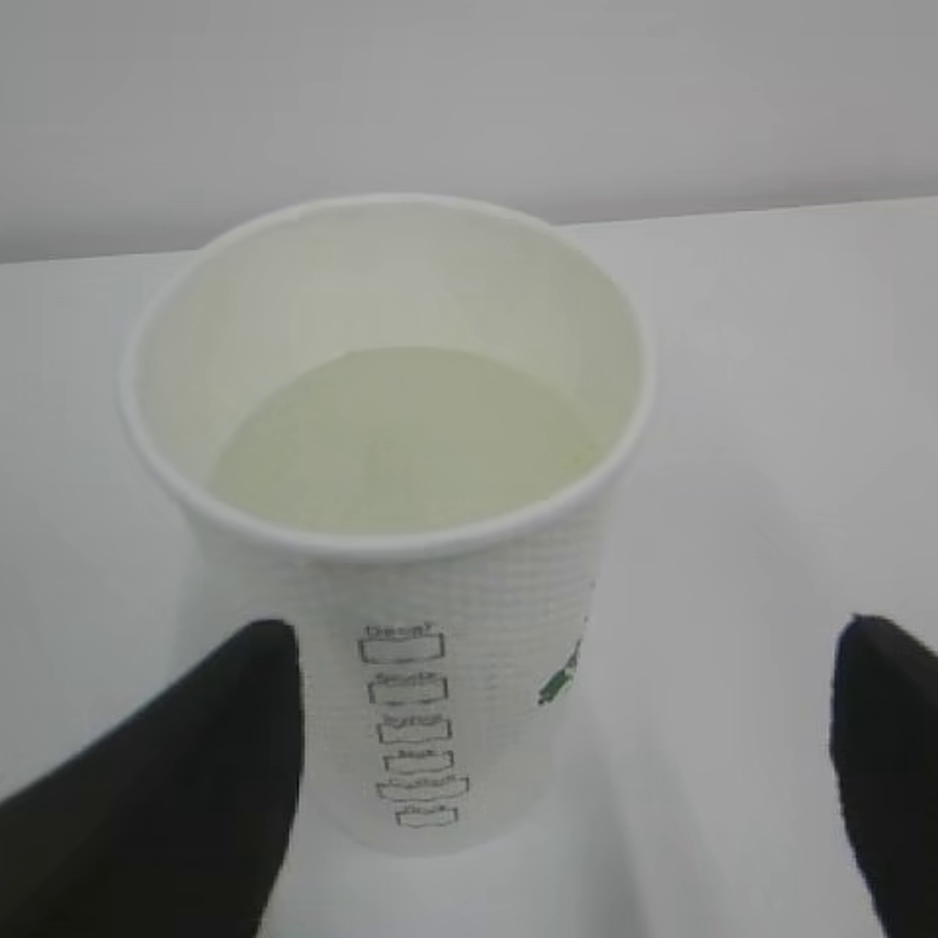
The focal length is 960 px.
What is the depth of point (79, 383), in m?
0.314
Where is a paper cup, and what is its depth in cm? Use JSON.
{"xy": [438, 636], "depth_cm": 13.5}
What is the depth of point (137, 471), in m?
0.284
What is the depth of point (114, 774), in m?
0.078
